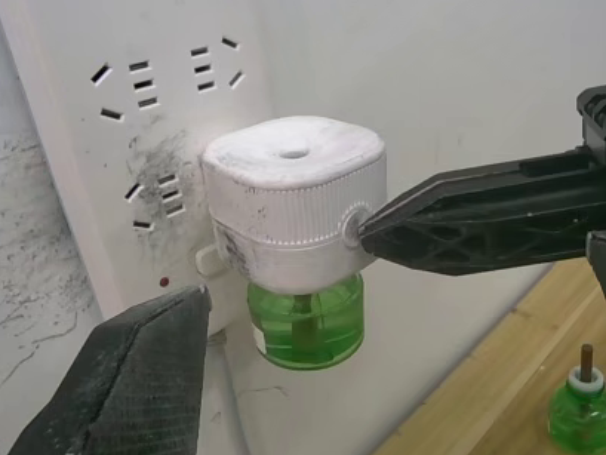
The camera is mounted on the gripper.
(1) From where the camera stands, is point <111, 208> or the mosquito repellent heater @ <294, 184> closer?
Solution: The mosquito repellent heater @ <294, 184>.
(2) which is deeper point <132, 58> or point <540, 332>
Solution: Point <540, 332>.
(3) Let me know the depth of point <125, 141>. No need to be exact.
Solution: 0.19 m.
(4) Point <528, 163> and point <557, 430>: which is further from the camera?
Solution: Point <557, 430>.
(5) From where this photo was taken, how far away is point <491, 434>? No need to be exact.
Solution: 0.38 m.
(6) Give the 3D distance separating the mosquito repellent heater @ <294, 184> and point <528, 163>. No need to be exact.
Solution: 0.07 m.
